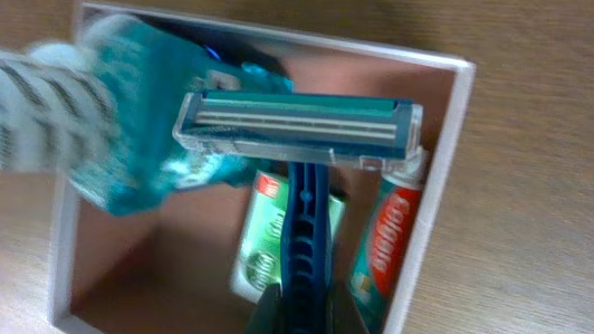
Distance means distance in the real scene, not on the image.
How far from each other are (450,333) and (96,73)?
238 mm

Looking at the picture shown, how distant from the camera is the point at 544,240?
0.205 metres

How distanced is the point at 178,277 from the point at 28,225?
0.187 m

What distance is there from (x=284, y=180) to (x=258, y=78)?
64 mm

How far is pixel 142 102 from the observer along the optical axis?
12.5 centimetres

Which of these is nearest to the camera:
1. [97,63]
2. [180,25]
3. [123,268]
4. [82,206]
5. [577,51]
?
[97,63]

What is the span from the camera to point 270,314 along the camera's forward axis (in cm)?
7.4

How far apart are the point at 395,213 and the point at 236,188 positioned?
0.116m

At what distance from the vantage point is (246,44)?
0.193 meters

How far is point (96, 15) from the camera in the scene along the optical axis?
0.183 metres

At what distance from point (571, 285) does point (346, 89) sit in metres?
0.171

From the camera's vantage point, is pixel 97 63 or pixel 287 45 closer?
pixel 97 63

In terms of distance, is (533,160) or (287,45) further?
(533,160)

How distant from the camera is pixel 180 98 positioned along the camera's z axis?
139 millimetres

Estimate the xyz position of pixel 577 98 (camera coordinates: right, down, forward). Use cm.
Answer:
(15.1, -3.7, 19.5)

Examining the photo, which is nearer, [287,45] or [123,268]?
[287,45]

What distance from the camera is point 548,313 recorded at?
8.16 inches

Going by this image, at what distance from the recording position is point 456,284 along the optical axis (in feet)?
0.732

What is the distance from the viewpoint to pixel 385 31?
22.5 centimetres

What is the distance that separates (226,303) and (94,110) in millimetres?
202

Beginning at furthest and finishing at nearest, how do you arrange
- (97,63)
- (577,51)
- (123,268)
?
1. (123,268)
2. (577,51)
3. (97,63)

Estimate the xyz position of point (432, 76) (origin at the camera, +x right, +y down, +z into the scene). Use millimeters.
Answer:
(58, -39, 156)

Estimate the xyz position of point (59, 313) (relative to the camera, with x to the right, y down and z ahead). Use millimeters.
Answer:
(-146, 90, 220)
